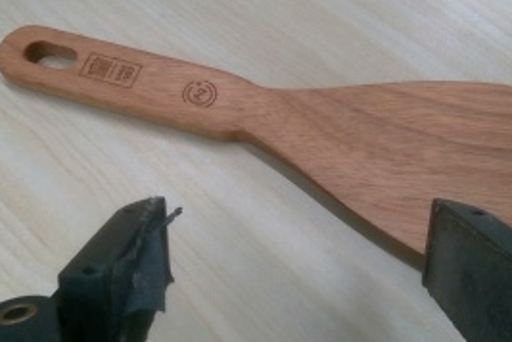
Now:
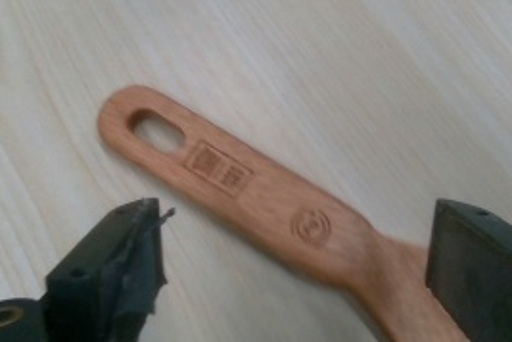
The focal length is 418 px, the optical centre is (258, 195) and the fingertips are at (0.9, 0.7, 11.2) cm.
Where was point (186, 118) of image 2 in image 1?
[75, 40]
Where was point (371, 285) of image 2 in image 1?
[261, 125]
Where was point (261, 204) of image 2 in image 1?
[153, 87]
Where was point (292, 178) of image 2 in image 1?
[175, 63]
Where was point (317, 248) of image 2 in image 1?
[208, 107]
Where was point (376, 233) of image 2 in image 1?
[256, 86]
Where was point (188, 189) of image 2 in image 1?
[88, 91]
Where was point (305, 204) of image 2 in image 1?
[191, 78]
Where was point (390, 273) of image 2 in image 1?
[275, 112]
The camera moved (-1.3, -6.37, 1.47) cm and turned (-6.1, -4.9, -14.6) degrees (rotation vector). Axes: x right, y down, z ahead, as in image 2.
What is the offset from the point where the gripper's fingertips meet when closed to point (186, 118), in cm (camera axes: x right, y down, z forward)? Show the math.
Same point in image 1: (75, 40)
Lens distortion: small
Corrected for the turn = (75, 40) rotated by (6.1, 4.9, 14.6) degrees = (159, -45)
Shift in y = -45 - 118 = -163 px
Pixels from centre = -45 - 195 = -240 px
Depth = (focal length * move down - pixels from centre * move ahead) / shift = (418 * (-6.37) - (-240) * 1.47) / (-163) = (-2662.66 - (-352.8)) / (-163) = -2309.86 / (-163) = 14.2 cm
Right of the camera = (x - centre x) * depth / focal length = (186 - 258) * 14.2 / 418 = -2.4 cm
Down from the camera = (y - centre y) * depth / focal length = (118 - 195) * 14.2 / 418 = -2.6 cm
Offset = (right, down, depth) - fingertips = (-2.4, -2.6, 14.2) - (0.9, 0.7, 11.2) = (-3.3, -3.3, 3.0) cm
Is that point where the fingertips would close? no
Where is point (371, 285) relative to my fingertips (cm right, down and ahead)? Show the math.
Same point in image 1: (261, 125)
Lens distortion: small
Corrected for the turn = (261, 125) rotated by (6.1, 4.9, 14.6) degrees = (321, 86)
Shift in y = 86 - 285 = -199 px
Pixels from centre = 86 - 195 = -109 px
Depth = (focal length * move down - pixels from centre * move ahead) / shift = (418 * (-6.37) - (-109) * 1.47) / (-199) = (-2662.66 - (-160.23)) / (-199) = -2502.43 / (-199) = 12.6 cm
Right of the camera = (x - centre x) * depth / focal length = (371 - 258) * 12.6 / 418 = 3.4 cm
Down from the camera = (y - centre y) * depth / focal length = (285 - 195) * 12.6 / 418 = 2.7 cm
Offset = (right, down, depth) - fingertips = (3.4, 2.7, 12.6) - (0.9, 0.7, 11.2) = (2.5, 2.0, 1.4) cm
Is that point where the fingertips would close? no
